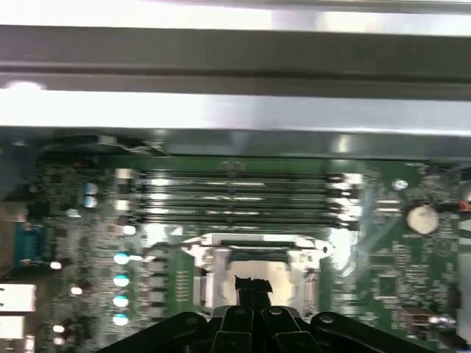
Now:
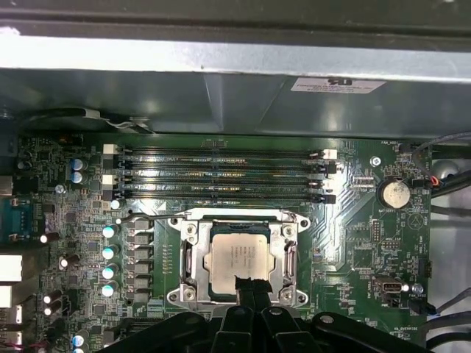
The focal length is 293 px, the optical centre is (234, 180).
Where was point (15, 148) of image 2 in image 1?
[29, 175]
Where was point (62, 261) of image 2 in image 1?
[74, 287]
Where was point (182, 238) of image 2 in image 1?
[198, 265]
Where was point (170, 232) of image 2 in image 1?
[185, 258]
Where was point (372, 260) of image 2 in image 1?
[398, 288]
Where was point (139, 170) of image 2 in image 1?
[153, 194]
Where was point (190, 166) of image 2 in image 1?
[206, 190]
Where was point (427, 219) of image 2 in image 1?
[457, 245]
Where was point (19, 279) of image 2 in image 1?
[31, 309]
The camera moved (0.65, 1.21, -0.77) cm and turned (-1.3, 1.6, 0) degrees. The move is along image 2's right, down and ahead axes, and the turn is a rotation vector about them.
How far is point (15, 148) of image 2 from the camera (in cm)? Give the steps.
In image 1: (29, 175)
Lens distortion: small
Corrected for the turn = (29, 175) rotated by (1.3, -1.6, 0) degrees = (16, 168)
Parallax in y = 168 - 148 = 20 px
Pixels from centre = 168 - 180 = -12 px
Depth = (focal length * move down - pixels from centre * move ahead) / parallax = (293 * 1.21 - (-12) * (-0.77)) / 20 = (354.53 - 9.24) / 20 = 345.29 / 20 = 17.3 cm
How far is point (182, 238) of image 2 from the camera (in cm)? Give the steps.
In image 1: (198, 265)
Lens distortion: small
Corrected for the turn = (198, 265) rotated by (1.3, -1.6, 0) degrees = (190, 258)
Parallax in y = 258 - 238 = 20 px
Pixels from centre = 258 - 180 = 78 px
Depth = (focal length * move down - pixels from centre * move ahead) / parallax = (293 * 1.21 - 78 * (-0.77)) / 20 = (354.53 - (-60.06)) / 20 = 414.59 / 20 = 20.7 cm
